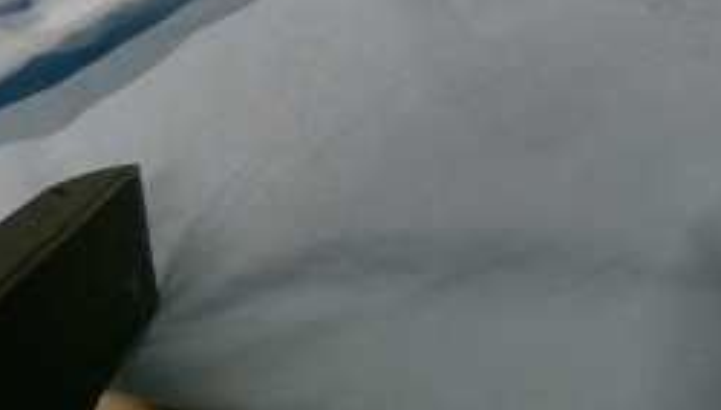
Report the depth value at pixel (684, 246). roughly 11.0 centimetres
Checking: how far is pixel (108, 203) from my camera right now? roughly 8.4 centimetres
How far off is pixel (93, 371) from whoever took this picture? roughly 8.2 centimetres
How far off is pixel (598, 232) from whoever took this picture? roughly 11.2 centimetres
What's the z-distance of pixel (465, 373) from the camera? roughly 10.0 centimetres
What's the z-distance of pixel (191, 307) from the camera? roughly 10.4 centimetres
